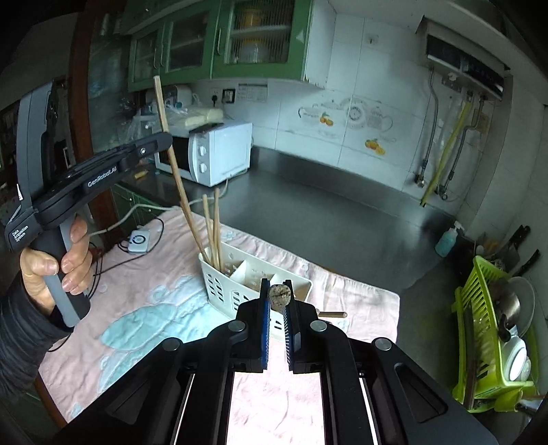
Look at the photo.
Can you tell how far the pink cloth at (144, 290) is from the camera in centimetres?
42.6
What depth does the camera see point (372, 349) at in centimetres?
6.0
So how far away from us is the white utensil holder at (219, 284) in this picture in centimetres?
35.6
Looking at this photo, what's the depth of point (233, 65) in centimetres?
56.5
How far is point (249, 398) from me, looking through this camera in centimetres?
28.3
what is distance of point (420, 102) to the camera
(Unit: centimetres)
58.5
